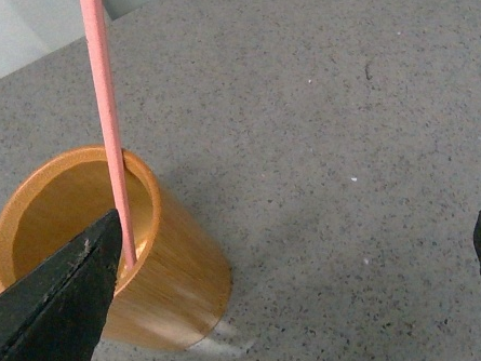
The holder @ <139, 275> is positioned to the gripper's left.
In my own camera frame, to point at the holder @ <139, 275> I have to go down.
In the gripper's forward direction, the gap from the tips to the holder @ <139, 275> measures 4.4 centimetres.
